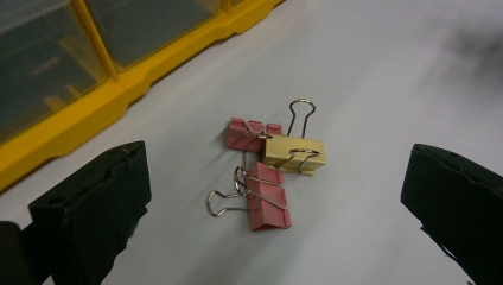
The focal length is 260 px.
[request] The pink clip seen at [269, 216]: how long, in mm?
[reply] 41
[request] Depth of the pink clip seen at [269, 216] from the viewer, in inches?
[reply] 6.5
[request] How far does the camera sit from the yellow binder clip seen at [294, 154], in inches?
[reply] 6.8
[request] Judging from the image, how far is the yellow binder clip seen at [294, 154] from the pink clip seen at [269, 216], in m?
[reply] 0.044
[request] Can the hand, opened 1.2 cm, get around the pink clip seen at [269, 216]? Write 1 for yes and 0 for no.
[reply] 0
